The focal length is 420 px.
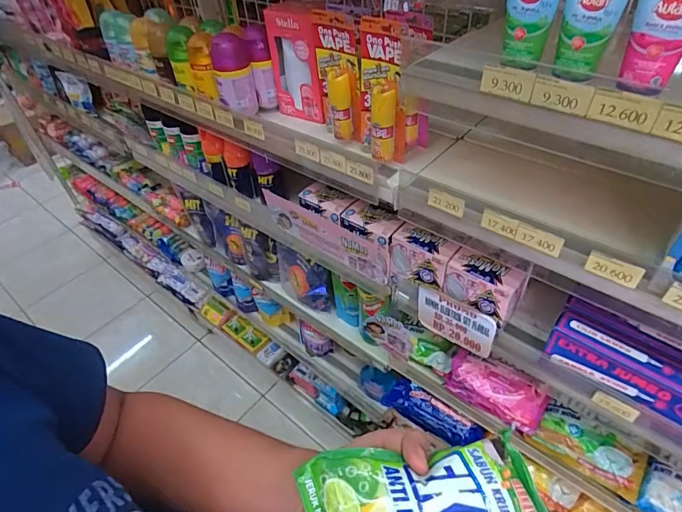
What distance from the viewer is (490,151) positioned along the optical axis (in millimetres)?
673

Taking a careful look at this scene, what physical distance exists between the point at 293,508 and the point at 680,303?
16.31 inches

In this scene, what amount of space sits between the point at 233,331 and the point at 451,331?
1.134 meters

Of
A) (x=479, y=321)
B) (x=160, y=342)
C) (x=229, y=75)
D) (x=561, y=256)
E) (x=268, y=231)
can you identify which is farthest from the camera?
(x=160, y=342)

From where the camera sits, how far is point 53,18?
1429 mm

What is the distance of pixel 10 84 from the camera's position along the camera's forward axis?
6.491 ft

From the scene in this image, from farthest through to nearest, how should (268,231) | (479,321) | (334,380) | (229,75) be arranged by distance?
(334,380) → (268,231) → (229,75) → (479,321)

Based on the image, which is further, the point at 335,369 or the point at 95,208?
the point at 95,208

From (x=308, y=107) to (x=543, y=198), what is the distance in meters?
0.465

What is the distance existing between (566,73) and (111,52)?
103.6 centimetres

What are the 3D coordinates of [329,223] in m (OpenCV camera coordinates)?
(-0.021, -0.059, 0.759)

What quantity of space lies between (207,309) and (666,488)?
1508 millimetres

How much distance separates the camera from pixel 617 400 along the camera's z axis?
55.5cm

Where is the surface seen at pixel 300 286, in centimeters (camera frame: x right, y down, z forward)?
(-9.8, 7.3, 100.7)

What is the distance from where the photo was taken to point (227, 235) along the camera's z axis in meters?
1.150

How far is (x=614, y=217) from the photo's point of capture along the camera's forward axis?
0.752 meters

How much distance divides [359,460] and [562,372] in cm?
43.4

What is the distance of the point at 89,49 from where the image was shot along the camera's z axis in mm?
1102

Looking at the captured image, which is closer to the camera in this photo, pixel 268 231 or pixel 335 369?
pixel 268 231

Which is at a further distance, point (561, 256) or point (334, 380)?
point (334, 380)

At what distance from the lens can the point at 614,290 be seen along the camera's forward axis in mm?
460

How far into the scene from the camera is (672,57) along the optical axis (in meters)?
0.327

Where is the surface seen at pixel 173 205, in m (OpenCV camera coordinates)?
(-0.557, -0.169, 1.403)
